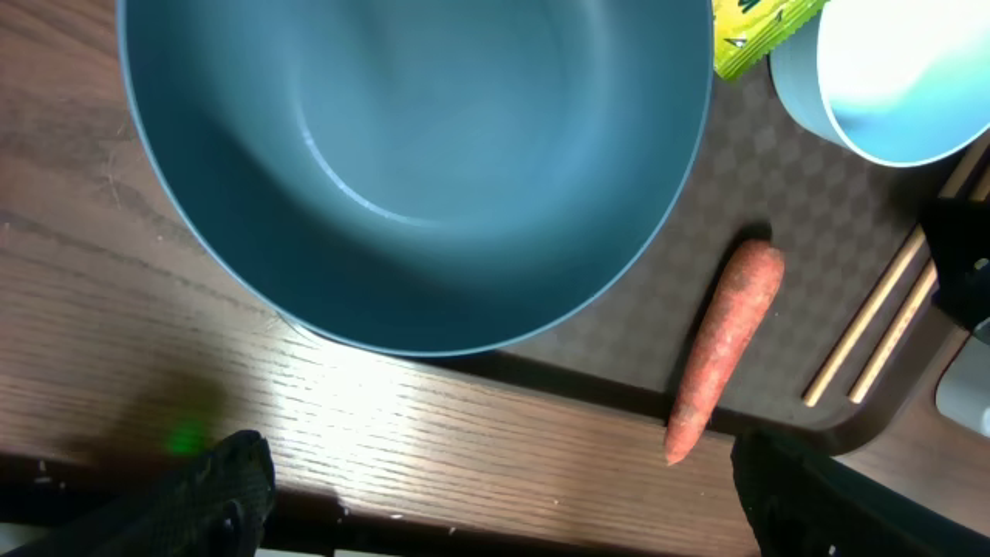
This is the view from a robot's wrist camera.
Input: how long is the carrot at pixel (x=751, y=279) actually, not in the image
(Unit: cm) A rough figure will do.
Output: About 13 cm
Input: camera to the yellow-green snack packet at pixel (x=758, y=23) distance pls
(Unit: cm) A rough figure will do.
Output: About 20 cm
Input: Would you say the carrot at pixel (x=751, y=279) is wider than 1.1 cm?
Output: Yes
